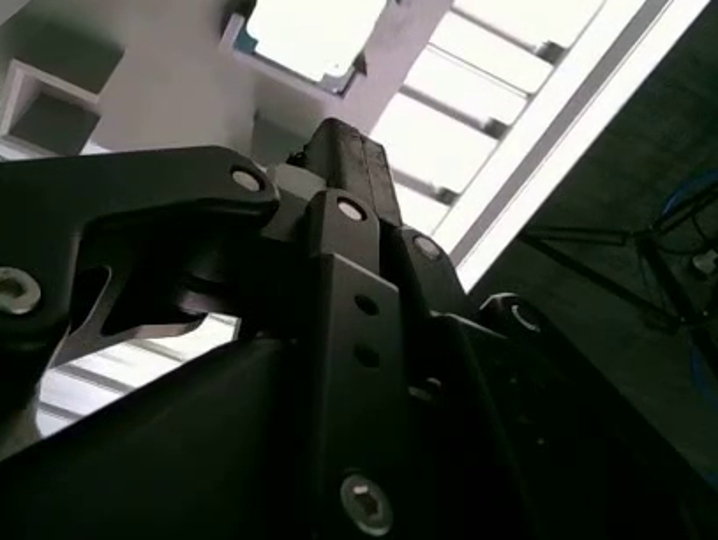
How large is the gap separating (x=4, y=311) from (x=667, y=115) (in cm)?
134.4

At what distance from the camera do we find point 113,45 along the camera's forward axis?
0.888ft

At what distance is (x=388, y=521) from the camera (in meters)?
0.069

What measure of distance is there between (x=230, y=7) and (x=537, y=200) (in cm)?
16.6

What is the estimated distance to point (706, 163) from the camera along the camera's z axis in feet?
4.309

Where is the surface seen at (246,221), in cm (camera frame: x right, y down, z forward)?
(-1.8, -0.8, 11.2)

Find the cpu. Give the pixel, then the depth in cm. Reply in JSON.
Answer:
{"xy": [318, 13], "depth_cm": 25.1}

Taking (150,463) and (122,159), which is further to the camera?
(122,159)

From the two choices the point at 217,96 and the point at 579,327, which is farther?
the point at 579,327

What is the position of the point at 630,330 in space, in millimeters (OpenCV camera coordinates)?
(569, 125, 1545)

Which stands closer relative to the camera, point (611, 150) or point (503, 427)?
point (503, 427)

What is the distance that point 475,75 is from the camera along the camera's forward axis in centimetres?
29.4

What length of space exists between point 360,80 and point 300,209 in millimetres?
159

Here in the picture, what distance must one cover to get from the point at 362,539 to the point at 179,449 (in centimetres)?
2.0

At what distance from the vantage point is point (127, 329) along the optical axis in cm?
10.6

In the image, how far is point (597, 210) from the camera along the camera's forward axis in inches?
53.97

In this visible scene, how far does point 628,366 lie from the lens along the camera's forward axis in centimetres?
161.6

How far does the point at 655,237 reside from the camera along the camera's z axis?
1260 millimetres
